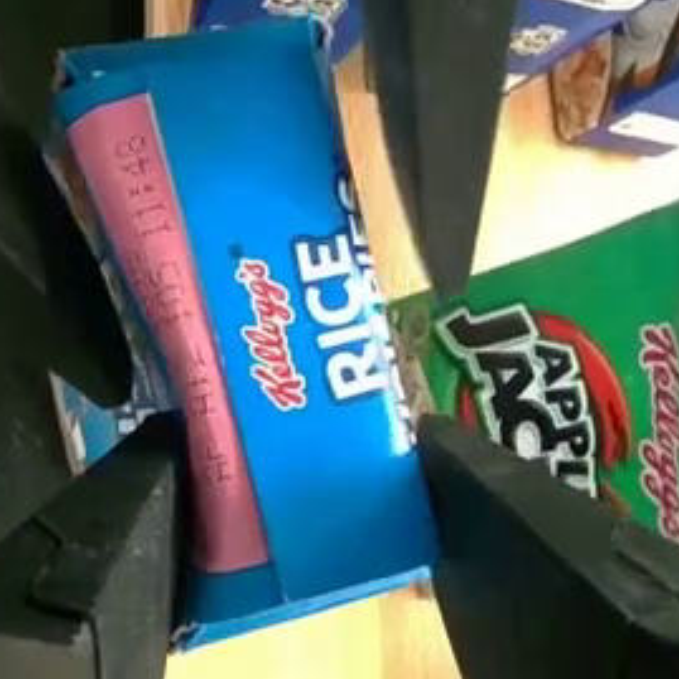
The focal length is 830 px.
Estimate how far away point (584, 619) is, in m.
0.065
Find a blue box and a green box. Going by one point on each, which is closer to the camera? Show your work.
Blue box: pixel (233, 84), depth ≈ 9.2 cm
Green box: pixel (670, 354), depth ≈ 13.1 cm
Compare the depths: 9.2 < 13.1
Answer: blue box
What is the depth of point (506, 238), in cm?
25.7
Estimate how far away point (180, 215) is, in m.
0.091
